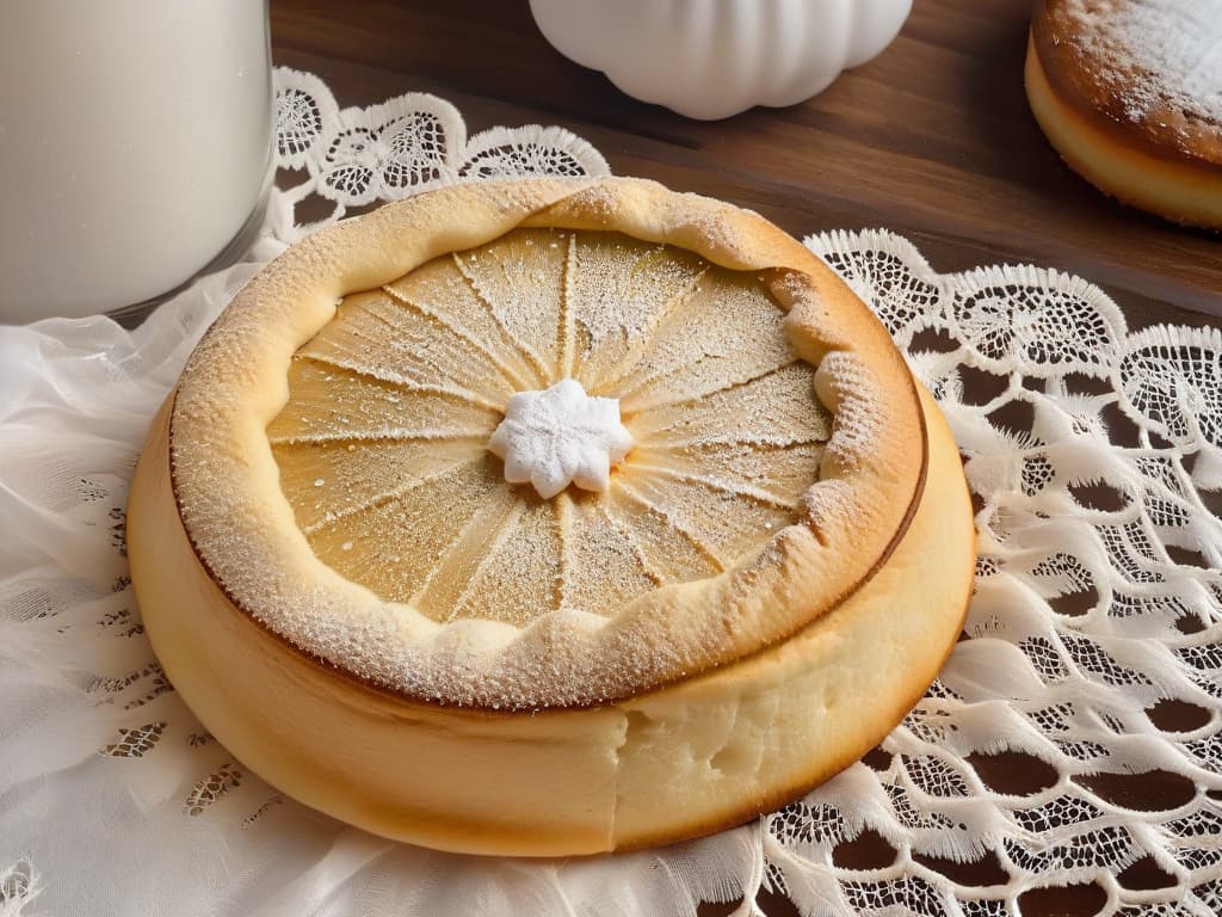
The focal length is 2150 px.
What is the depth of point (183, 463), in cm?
50.2
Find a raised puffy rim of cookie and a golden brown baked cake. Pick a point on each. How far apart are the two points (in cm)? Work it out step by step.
Raised puffy rim of cookie: at (567, 638), depth: about 46.8 cm
Golden brown baked cake: at (550, 521), depth: about 49.8 cm
Difference in the image plane: about 2.5 cm
Depth difference = 49.8 - 46.8 = 3.0 cm
Straight-line distance = sqrt(difference in the image plane^2 + depth difference^2) = sqrt(2.5^2 + 3.0^2) = 3.9 cm
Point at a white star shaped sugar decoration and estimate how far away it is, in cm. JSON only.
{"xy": [561, 439], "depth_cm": 50.0}
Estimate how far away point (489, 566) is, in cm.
48.9
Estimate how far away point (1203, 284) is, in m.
0.638
